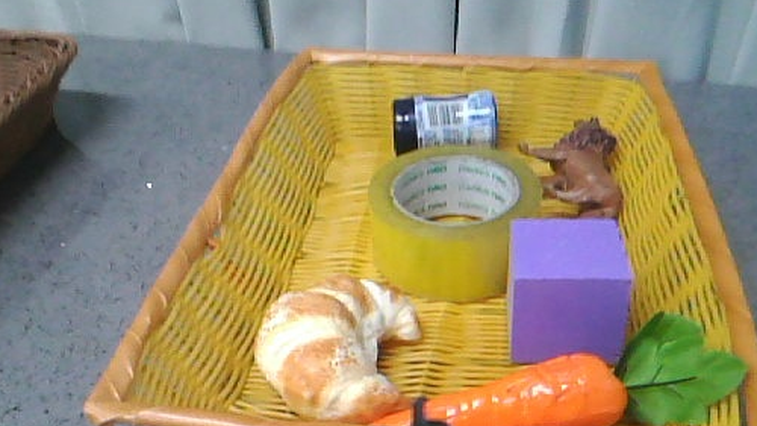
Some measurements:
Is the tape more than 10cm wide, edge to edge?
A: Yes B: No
B

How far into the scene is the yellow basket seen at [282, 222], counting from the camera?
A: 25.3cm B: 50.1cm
B

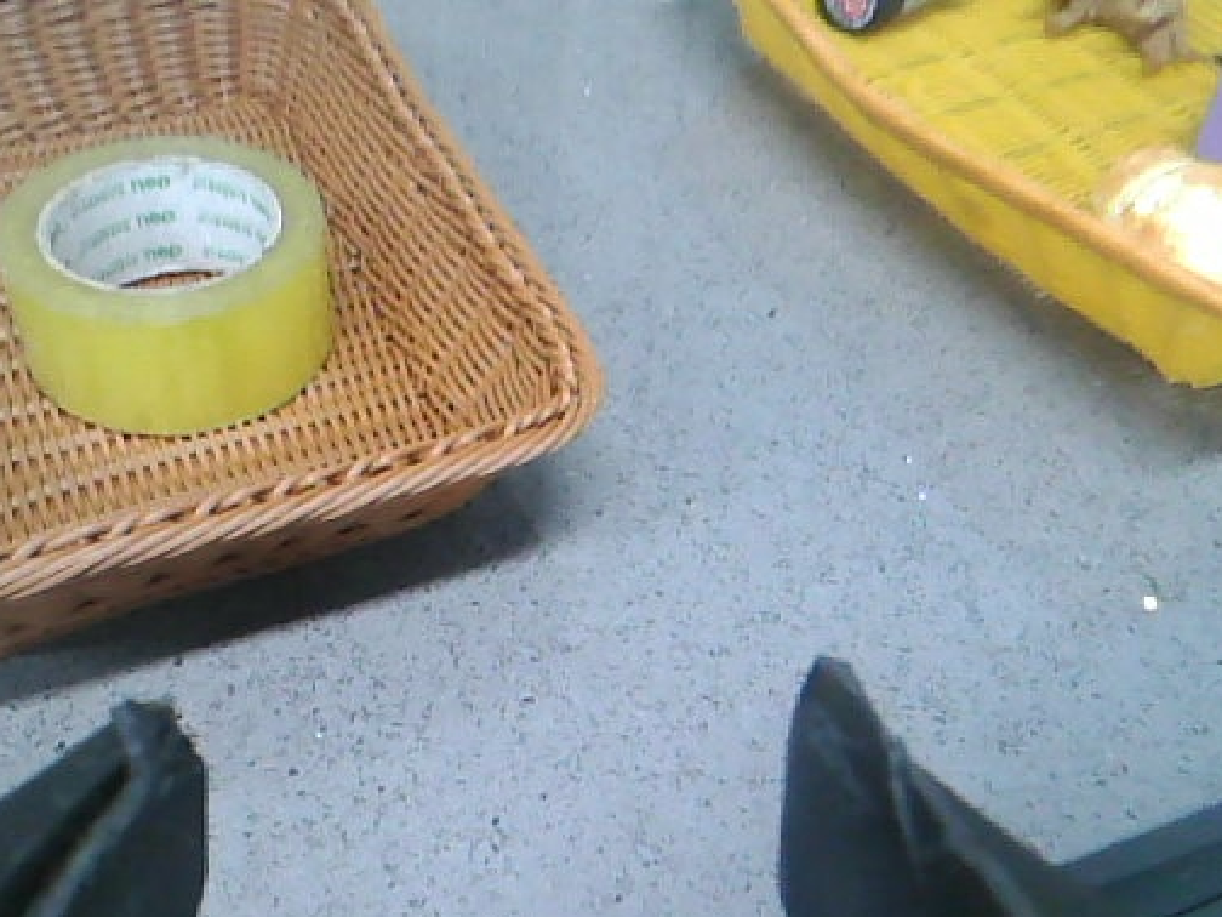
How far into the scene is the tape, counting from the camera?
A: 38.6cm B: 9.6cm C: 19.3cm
A

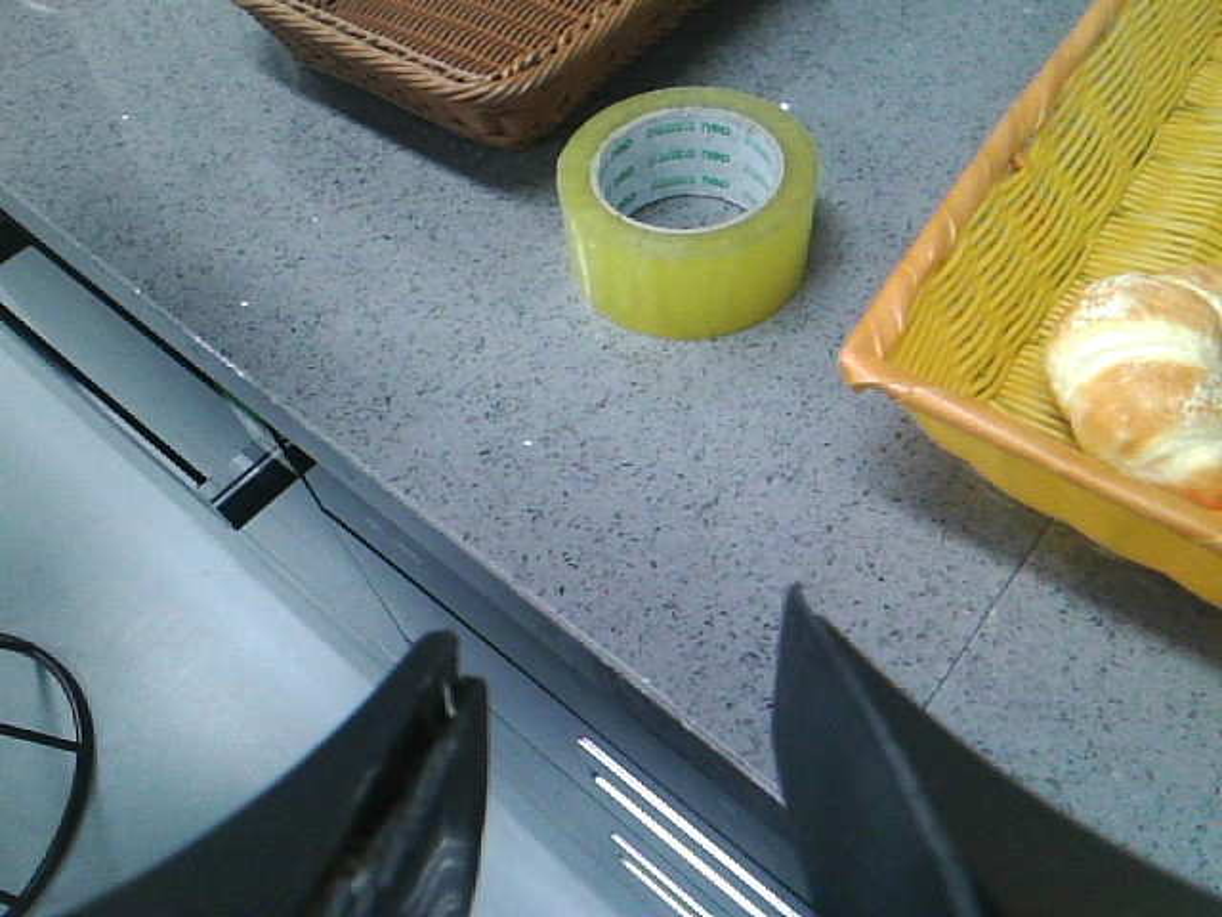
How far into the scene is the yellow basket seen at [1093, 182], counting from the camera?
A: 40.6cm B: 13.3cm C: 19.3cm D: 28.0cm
A

